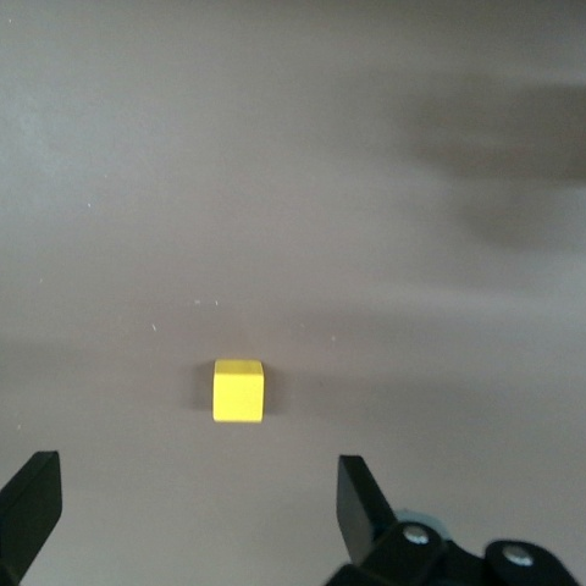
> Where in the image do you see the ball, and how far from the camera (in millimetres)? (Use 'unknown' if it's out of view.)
unknown
